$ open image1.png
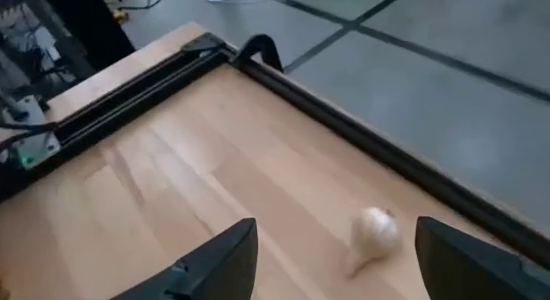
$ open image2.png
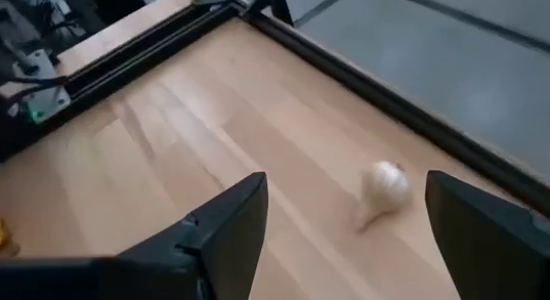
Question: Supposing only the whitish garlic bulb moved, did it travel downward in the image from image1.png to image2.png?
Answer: no

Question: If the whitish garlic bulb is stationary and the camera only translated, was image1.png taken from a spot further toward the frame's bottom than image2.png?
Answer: no

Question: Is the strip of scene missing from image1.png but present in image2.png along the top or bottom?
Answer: bottom

